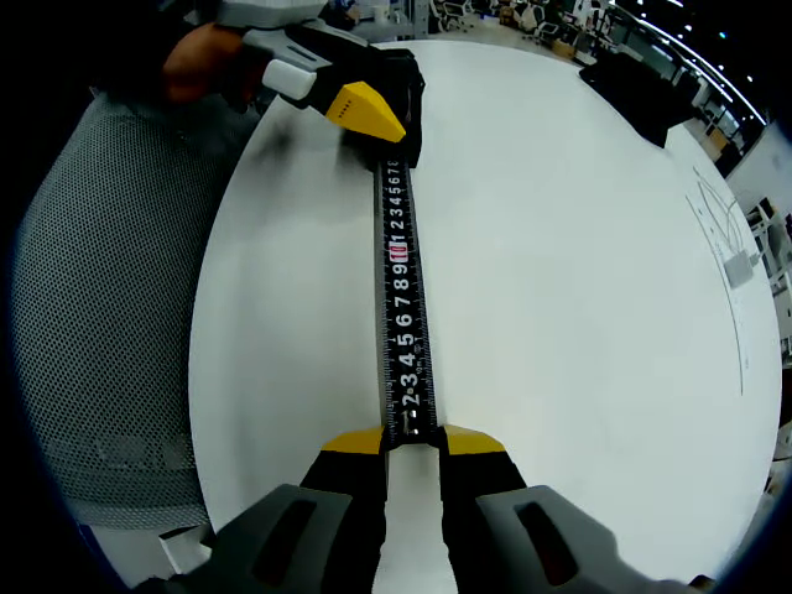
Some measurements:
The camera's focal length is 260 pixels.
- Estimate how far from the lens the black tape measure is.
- ~11.9cm
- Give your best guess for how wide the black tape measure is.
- ~2.3cm
